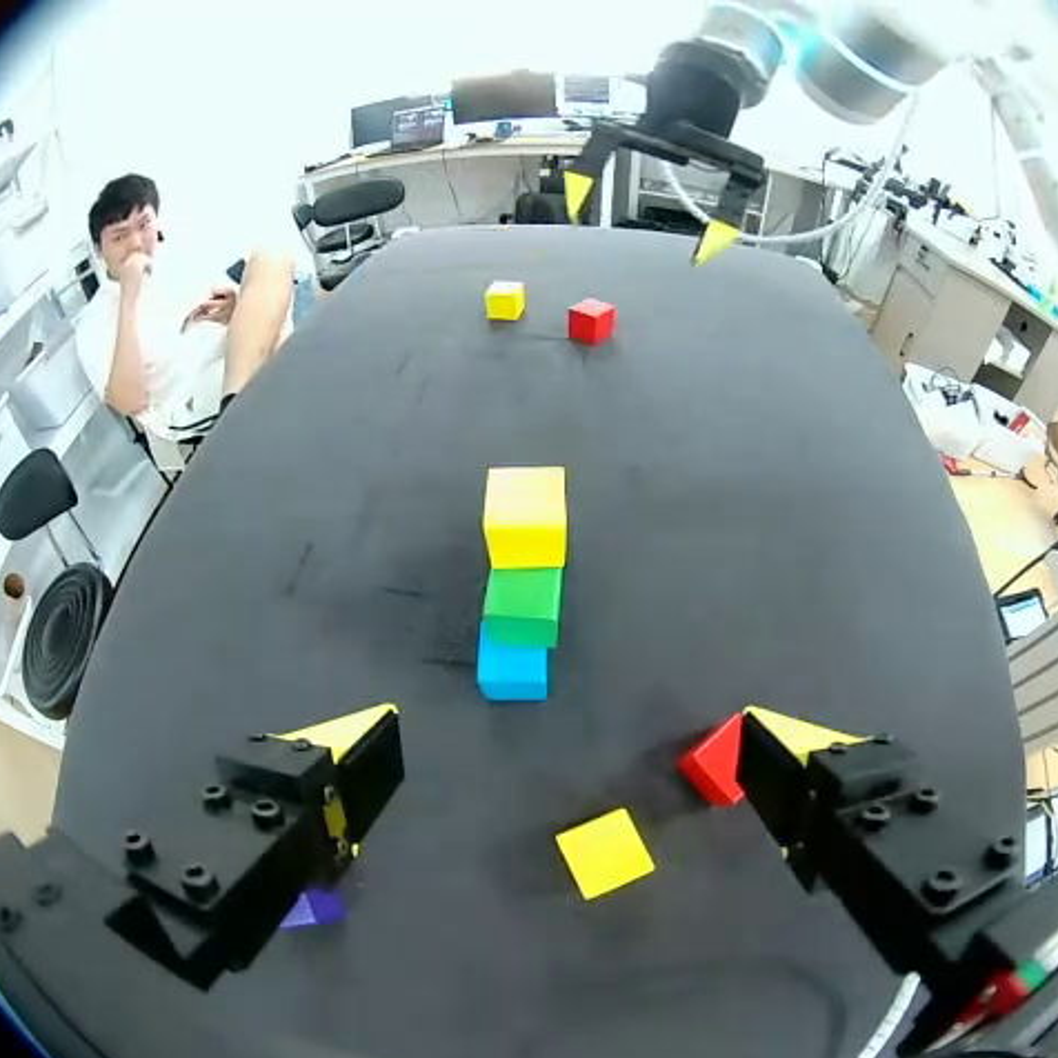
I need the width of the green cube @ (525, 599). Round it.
1 in
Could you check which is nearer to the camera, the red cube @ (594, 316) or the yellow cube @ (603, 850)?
the yellow cube
